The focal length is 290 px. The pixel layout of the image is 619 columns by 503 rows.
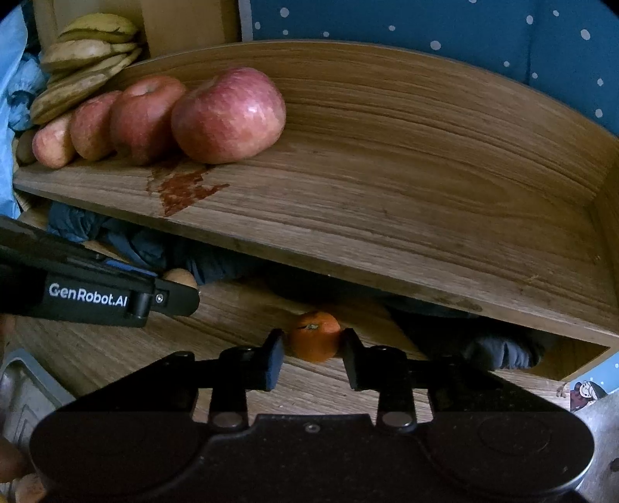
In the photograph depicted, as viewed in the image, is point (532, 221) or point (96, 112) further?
point (96, 112)

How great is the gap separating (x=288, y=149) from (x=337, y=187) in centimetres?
4.9

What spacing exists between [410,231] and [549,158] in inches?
4.69

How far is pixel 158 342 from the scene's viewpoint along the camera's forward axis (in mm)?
166

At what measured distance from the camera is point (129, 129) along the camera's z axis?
14.4 centimetres

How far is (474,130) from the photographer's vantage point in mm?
143

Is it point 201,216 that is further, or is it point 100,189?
point 100,189

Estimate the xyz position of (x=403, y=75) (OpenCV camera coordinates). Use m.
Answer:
(0.053, -0.110, 0.136)

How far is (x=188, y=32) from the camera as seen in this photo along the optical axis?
0.504 feet

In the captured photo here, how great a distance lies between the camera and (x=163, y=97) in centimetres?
14.7

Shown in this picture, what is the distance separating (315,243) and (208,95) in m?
0.10

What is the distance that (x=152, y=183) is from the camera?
16.3cm

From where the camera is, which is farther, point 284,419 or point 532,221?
point 532,221

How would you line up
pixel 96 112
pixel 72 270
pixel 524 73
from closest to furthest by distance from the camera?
1. pixel 72 270
2. pixel 524 73
3. pixel 96 112

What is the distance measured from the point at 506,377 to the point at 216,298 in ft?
0.65

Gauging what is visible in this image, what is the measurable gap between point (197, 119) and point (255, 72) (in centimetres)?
4.2

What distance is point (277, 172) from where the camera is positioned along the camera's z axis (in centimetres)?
15.9

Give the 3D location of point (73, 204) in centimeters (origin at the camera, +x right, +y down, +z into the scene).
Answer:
(-19.9, -5.0, 17.5)

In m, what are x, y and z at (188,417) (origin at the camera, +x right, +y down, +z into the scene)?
(-0.027, 0.033, 0.053)

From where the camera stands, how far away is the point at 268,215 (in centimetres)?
13.9

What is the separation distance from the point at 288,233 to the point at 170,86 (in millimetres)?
139

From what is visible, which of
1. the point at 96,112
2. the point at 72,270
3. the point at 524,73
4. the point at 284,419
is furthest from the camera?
the point at 96,112

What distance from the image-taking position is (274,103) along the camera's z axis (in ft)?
0.46
